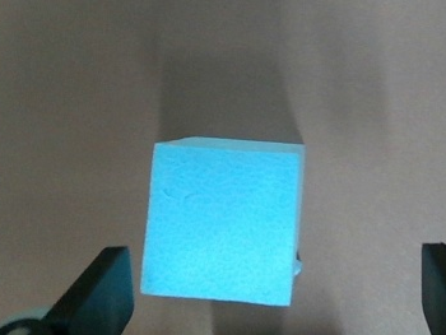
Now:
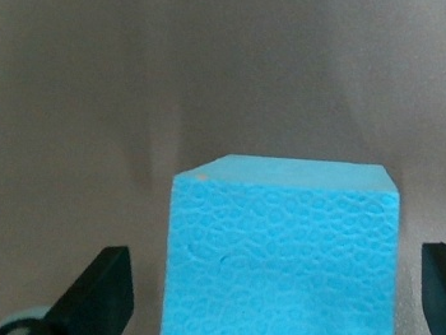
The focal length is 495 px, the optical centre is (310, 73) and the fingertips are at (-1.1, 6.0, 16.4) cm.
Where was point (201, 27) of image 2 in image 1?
[176, 30]
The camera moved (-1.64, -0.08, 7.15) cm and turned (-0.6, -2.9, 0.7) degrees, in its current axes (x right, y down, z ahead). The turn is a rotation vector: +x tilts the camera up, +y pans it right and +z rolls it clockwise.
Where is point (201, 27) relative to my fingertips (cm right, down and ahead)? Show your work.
Same point in image 1: (176, 30)
Lens distortion: small
With the camera's turn undone = (176, 30) rotated by (0.6, 2.9, -0.7) degrees = (202, 27)
Parallax in x = 202 - 201 = 1 px, too small to triangulate
Depth by eye ~ 19.5 cm
Right of the camera = (x - centre x) * depth / focal length = (201 - 310) * 19.5 / 495 = -4.3 cm
Down from the camera = (y - centre y) * depth / focal length = (27 - 73) * 19.5 / 495 = -1.8 cm
From the fingertips = (right, down, depth) - fingertips = (-4.3, -1.8, 19.5) - (-1.1, 6.0, 16.4) = (-3.2, -7.8, 3.1) cm
If I closed now, would that point be between the fingertips? no
